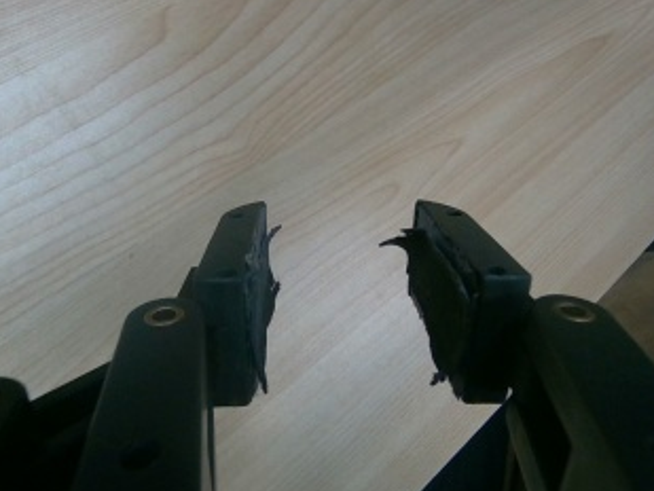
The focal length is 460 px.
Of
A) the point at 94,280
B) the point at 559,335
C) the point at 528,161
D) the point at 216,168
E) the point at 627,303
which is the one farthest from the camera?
the point at 627,303

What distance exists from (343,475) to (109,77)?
0.21 m

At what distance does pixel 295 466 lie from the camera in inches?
8.08

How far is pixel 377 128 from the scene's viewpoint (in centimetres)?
24.0

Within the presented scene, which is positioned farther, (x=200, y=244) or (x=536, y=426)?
(x=200, y=244)

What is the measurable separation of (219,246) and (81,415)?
0.127 ft

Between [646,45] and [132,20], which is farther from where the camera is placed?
[646,45]

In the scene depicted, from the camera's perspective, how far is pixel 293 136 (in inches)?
8.80

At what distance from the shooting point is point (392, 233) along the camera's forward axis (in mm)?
235

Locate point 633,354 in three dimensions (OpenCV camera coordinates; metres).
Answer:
(0.044, 0.016, 0.067)

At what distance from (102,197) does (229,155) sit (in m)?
0.06

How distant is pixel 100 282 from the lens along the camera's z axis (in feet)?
0.61

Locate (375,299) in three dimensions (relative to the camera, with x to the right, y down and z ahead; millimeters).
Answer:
(24, 27, 228)

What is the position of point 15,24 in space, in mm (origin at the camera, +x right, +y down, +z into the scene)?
(-131, -93, 188)

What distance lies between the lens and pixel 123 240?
0.19 meters

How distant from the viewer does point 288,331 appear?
212 mm

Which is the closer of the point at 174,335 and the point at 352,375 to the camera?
the point at 174,335

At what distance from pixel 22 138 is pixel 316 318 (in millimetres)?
148

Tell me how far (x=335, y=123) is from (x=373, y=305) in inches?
3.66

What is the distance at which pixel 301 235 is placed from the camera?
0.22 meters

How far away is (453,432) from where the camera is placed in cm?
23.5

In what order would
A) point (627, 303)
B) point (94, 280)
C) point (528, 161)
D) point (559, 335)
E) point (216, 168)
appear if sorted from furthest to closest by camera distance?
1. point (627, 303)
2. point (528, 161)
3. point (216, 168)
4. point (94, 280)
5. point (559, 335)

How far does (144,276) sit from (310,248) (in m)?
0.07
